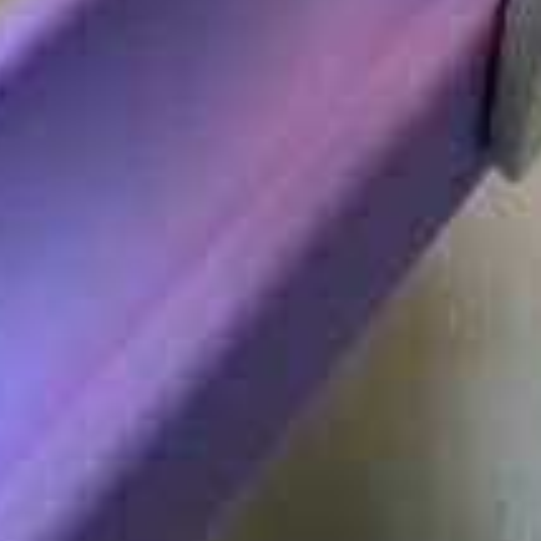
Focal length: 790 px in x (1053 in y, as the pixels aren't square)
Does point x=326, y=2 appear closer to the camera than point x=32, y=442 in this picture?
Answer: No.
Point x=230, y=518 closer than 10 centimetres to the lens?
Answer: No.
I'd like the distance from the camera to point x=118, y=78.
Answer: 13.7 centimetres.
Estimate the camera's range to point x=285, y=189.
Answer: 11.2 centimetres.
